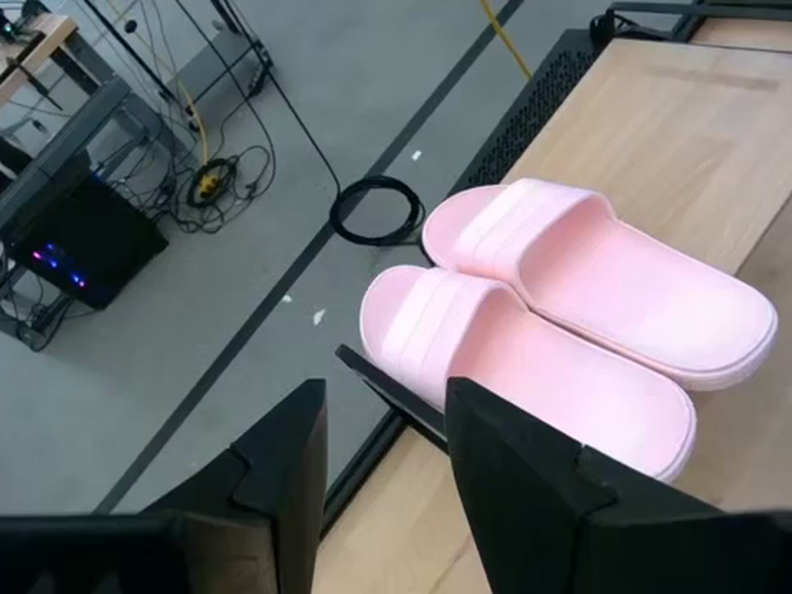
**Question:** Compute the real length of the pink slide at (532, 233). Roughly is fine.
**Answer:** Roughly 242 millimetres.

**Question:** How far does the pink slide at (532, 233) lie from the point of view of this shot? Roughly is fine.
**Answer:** Roughly 367 millimetres.

